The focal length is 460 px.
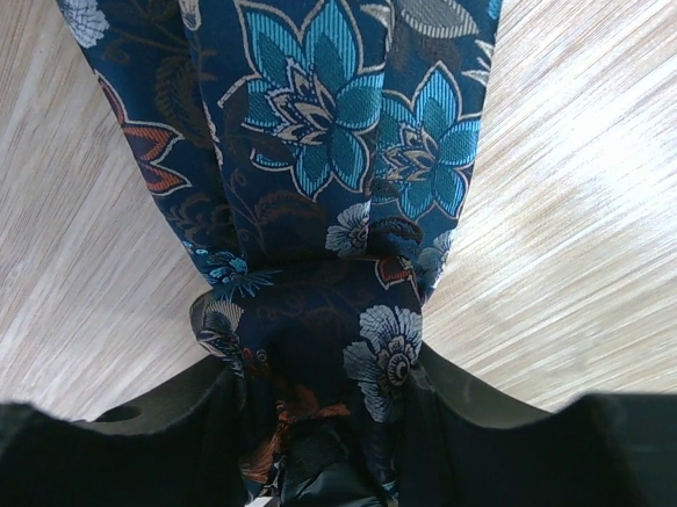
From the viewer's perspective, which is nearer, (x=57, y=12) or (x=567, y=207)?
(x=57, y=12)

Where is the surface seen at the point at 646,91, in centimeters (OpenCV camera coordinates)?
(6.6, -3.5, 9.7)

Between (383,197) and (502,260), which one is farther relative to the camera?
(502,260)

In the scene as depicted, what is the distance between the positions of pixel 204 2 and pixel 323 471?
0.319 ft

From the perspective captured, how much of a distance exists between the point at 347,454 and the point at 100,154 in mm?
88

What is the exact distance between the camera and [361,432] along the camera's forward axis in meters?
0.107

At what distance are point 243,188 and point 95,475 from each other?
0.050 meters

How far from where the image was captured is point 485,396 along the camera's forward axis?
70mm

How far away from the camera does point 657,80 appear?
96 millimetres

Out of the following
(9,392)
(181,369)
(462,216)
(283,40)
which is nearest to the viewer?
(283,40)

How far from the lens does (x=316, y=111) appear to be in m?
0.072

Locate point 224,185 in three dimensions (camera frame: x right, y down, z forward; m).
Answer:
(-0.021, -0.013, 0.083)

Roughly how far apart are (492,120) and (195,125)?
0.207ft

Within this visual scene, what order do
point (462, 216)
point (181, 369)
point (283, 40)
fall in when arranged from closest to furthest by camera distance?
point (283, 40)
point (181, 369)
point (462, 216)

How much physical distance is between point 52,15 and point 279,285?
0.199ft

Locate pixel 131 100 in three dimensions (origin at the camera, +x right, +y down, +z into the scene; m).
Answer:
(-0.033, -0.025, 0.073)

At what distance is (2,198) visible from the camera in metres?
0.103

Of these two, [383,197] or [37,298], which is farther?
[37,298]

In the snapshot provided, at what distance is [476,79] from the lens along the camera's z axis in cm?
7.7

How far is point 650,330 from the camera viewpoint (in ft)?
0.609

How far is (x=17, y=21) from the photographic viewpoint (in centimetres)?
7.5

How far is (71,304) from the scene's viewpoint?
0.137 meters
